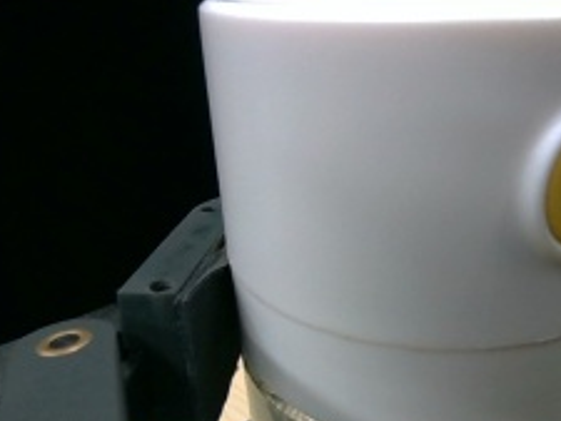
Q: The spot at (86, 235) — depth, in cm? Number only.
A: 155
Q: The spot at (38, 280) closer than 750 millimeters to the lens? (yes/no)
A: No
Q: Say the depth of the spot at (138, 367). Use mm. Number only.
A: 76
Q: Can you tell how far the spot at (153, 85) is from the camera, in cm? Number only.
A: 148
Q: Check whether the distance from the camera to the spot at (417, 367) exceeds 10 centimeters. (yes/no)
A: No
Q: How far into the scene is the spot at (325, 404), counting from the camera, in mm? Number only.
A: 70
